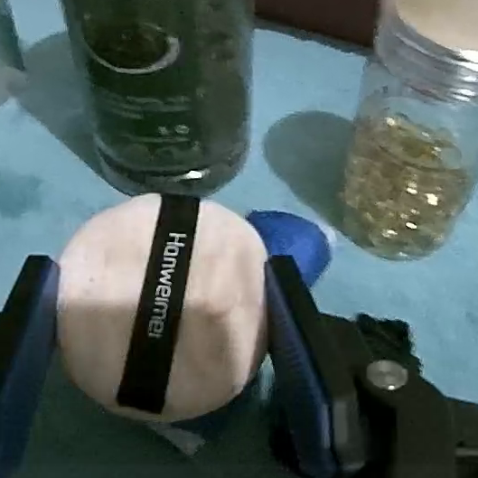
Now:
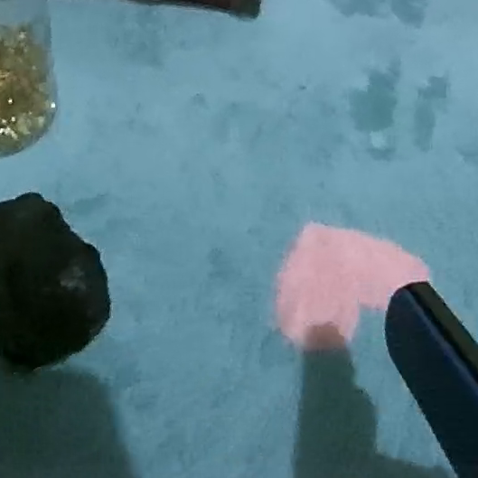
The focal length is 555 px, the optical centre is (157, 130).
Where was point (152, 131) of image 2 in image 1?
out of view
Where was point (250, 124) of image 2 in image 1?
out of view
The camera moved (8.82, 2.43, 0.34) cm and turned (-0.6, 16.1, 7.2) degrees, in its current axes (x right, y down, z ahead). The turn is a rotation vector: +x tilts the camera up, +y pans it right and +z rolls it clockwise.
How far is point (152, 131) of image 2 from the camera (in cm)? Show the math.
Match in image 1: out of view, so can't triangulate
Depth: about 18.1 cm
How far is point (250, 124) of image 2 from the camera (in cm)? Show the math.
Match in image 1: out of view, so can't triangulate
Depth: about 18.4 cm
